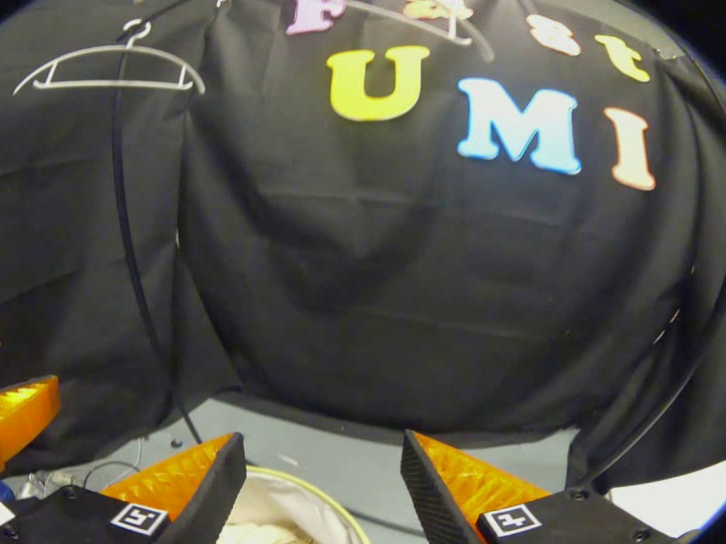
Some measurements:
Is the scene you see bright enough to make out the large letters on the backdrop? Yes, the scene is lit well enough for the large letters to be read clearly.
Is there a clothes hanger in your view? Yes, there is.
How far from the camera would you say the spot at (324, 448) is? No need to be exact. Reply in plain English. I'd say 893 mm.
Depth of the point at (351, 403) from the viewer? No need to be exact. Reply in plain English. 1020 mm or so.
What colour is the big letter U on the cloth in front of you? The letter U is yellow.
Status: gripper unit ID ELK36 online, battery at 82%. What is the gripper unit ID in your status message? The gripper unit ID is ELK36.
